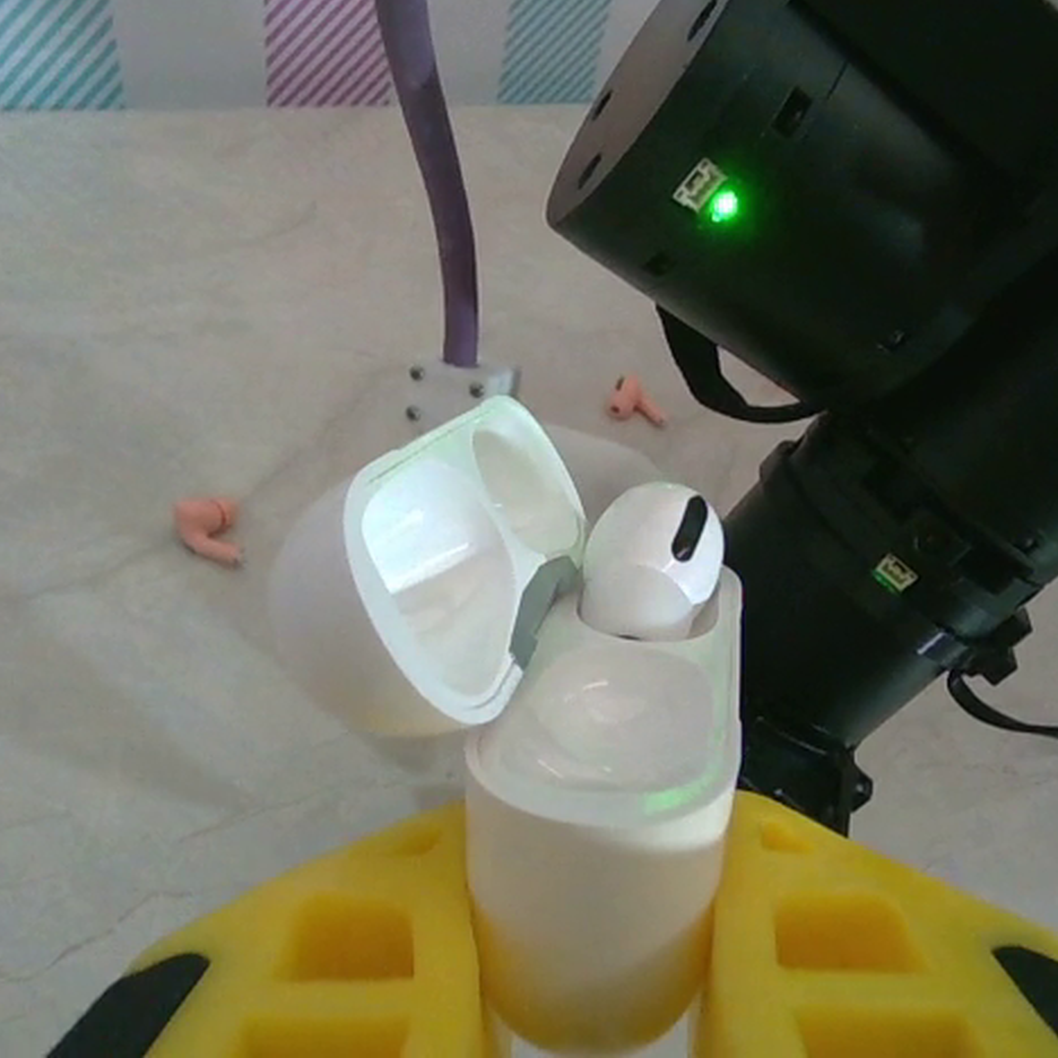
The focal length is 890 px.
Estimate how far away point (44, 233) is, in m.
0.433
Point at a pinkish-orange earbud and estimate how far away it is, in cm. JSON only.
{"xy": [202, 516], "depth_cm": 32.7}
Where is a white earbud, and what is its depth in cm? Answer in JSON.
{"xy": [654, 548], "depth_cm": 9.2}
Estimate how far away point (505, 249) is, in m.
0.521
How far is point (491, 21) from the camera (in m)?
0.633
